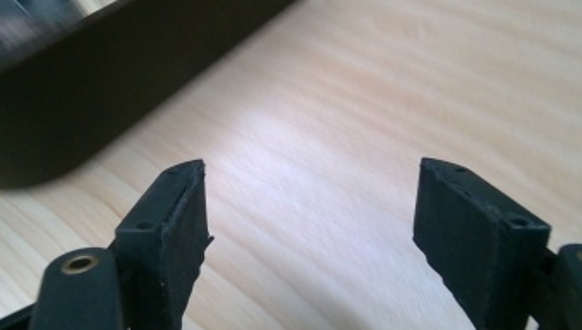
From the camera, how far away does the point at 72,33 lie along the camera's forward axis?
135 millimetres

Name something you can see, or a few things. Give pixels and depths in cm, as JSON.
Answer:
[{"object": "tin", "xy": [112, 73], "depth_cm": 15.7}]

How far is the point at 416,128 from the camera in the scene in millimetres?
189

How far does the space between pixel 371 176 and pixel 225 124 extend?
0.252 ft

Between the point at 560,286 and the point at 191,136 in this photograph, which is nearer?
the point at 560,286

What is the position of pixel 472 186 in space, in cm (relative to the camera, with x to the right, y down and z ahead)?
(4.0, 0.5, 8.3)

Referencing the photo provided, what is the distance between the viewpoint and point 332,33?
0.23 metres

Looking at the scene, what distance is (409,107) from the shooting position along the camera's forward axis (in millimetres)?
197

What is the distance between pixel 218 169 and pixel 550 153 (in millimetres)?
157

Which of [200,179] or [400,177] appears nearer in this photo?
[200,179]

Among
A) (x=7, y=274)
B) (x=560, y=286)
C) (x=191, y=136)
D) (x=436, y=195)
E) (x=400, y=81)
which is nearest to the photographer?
(x=560, y=286)

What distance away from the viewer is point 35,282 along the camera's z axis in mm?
143

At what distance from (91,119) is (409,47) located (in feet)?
0.58

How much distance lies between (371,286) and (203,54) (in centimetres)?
14.2

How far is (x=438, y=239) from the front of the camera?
0.294ft

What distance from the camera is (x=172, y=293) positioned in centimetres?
7.0

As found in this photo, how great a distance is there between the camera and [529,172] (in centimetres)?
17.4

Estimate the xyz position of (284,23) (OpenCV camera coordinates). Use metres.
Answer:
(-0.005, -0.092, 0.239)
